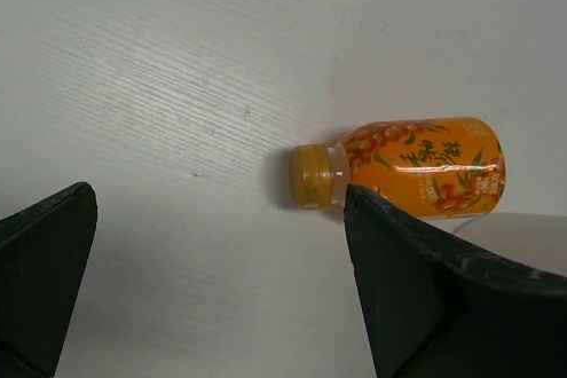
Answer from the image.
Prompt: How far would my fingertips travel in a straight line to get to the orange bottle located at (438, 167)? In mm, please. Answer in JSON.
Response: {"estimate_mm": 158}

